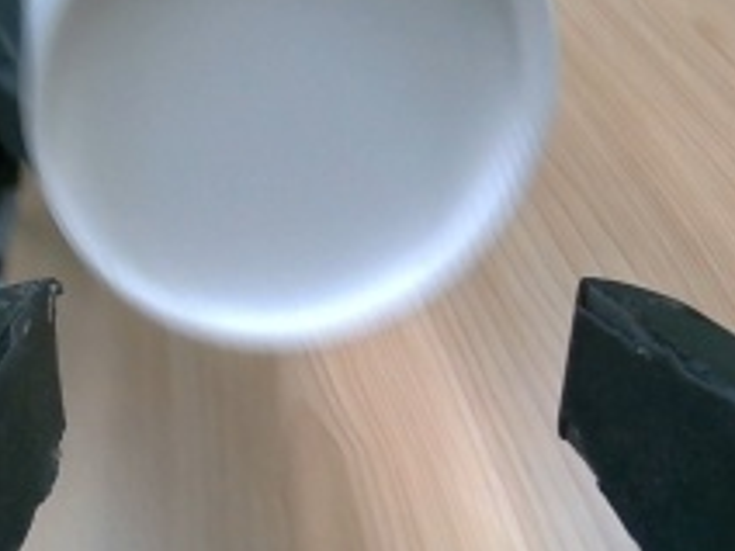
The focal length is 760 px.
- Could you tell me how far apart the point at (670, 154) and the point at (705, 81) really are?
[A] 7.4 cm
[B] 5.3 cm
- [B] 5.3 cm
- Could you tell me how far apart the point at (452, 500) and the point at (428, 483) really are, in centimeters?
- 0.9 cm
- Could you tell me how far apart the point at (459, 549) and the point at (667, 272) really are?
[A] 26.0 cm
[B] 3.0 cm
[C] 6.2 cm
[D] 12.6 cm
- [D] 12.6 cm
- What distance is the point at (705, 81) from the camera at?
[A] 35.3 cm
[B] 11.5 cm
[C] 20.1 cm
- [A] 35.3 cm
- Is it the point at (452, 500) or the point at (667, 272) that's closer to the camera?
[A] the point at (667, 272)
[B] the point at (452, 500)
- [B] the point at (452, 500)
